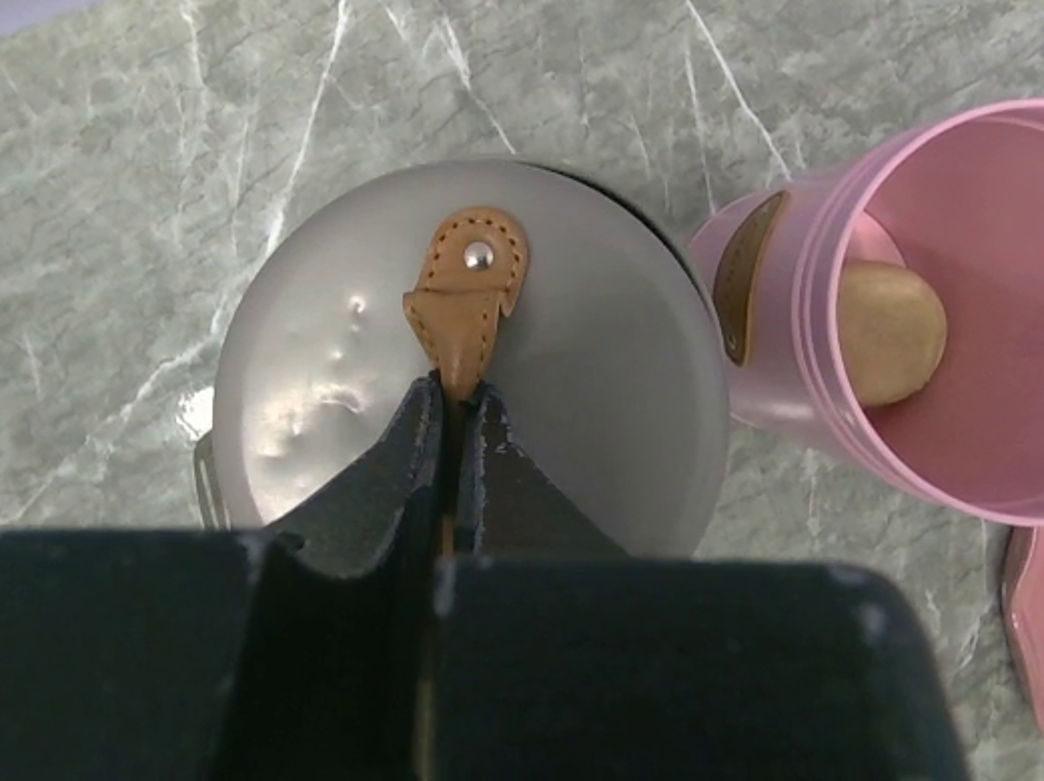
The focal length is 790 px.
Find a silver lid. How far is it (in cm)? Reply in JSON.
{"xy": [608, 379], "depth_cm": 15.2}
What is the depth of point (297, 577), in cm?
4.1
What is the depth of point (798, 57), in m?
0.342
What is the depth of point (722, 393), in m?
0.157
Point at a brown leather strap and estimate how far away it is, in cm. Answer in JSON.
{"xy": [455, 305], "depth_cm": 14.2}
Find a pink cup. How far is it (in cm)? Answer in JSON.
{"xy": [1008, 201], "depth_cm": 24.0}
